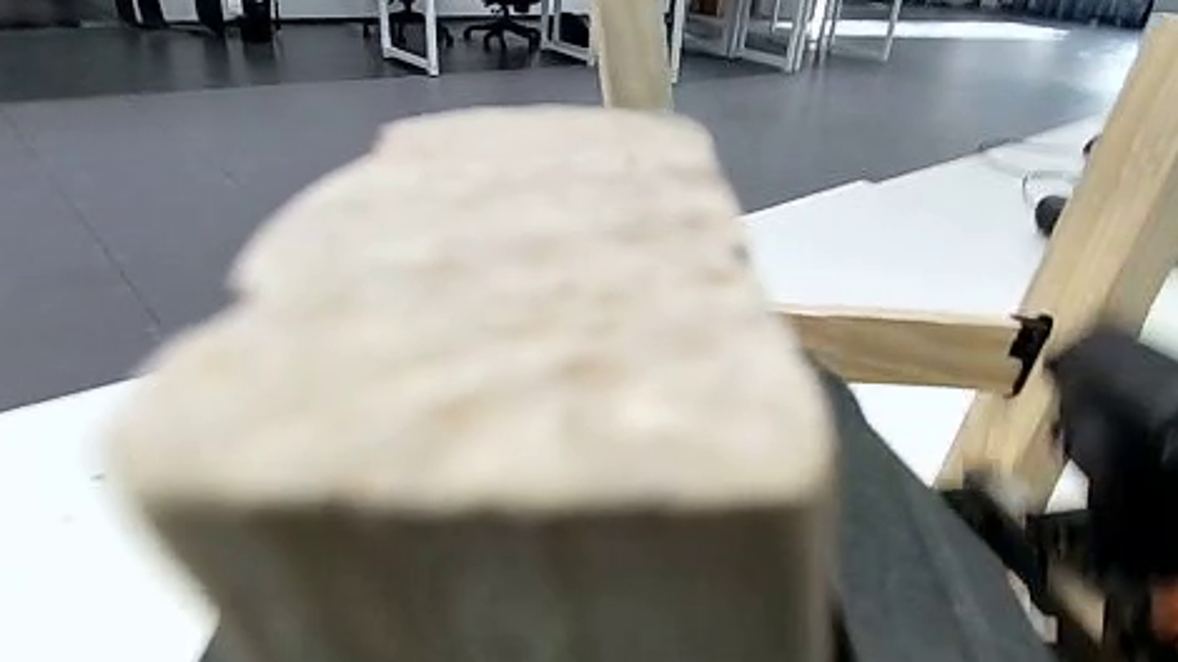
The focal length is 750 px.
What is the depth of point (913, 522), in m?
0.067
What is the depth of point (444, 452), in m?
0.045
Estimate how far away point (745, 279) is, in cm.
5.9
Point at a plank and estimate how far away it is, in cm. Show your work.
Position in the image: (489, 465)
Endpoints: (146, 509), (830, 509)
Apparent size = 830 - 146 = 684 px
Physical size ≈ 3.9 cm
Distance = focal length × physical size / apparent size = 750 × 3.9 / 684 = 4.3 cm
